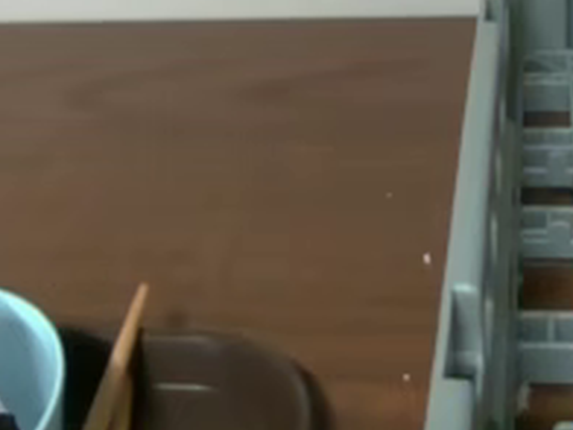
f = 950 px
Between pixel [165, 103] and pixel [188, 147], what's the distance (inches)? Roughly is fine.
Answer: About 2 in, straight-line.
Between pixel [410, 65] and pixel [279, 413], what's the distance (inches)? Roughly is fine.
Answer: About 11 in, straight-line.
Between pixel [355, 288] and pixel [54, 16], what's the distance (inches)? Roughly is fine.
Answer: About 15 in, straight-line.
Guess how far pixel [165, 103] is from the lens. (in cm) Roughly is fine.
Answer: It's 55 cm away.
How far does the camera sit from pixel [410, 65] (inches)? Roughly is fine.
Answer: The depth is 22 in.
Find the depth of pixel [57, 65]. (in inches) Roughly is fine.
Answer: About 24 in from the camera.
